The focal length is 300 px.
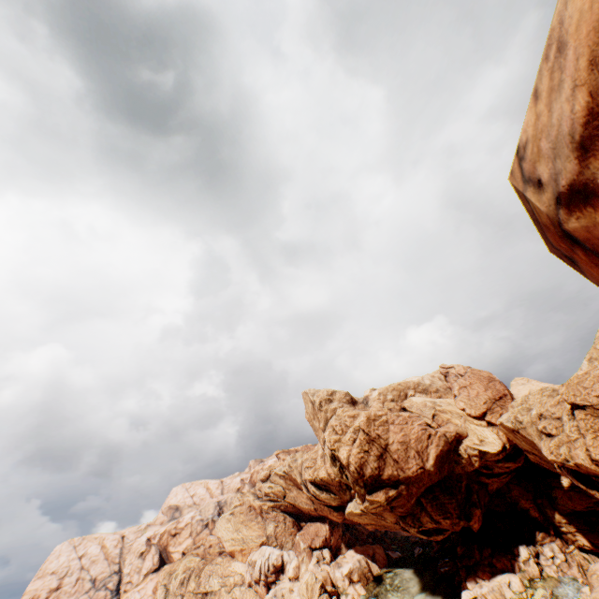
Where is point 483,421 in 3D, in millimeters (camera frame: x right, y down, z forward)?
(36498, 24239, 59438)

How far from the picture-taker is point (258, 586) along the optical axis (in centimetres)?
7656

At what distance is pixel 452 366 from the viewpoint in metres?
76.9

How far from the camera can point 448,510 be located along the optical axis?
183 feet

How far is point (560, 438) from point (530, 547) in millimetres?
35604

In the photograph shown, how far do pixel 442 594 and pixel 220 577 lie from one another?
56.3 metres

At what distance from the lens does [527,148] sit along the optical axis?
299 centimetres

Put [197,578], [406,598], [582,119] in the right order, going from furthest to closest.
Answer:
[197,578], [406,598], [582,119]

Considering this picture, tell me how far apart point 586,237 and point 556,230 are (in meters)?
0.44

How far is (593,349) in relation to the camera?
4591 centimetres

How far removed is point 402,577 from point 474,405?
43.0 m

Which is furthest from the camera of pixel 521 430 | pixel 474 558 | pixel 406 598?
pixel 406 598

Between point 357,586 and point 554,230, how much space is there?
9191 centimetres

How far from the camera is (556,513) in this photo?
5681cm

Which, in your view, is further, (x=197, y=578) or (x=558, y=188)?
(x=197, y=578)

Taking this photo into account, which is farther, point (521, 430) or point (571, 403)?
point (521, 430)

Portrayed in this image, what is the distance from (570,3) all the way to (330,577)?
94.6m

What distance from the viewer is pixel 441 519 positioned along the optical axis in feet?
181

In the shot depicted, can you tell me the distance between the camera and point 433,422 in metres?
59.3

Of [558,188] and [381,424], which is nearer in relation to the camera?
[558,188]

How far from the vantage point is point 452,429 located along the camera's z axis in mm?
57719

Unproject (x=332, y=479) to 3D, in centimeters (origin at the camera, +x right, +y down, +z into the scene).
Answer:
(795, 4312, 7169)

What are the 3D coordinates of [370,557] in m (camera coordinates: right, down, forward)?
(17.72, 64.68, 75.12)
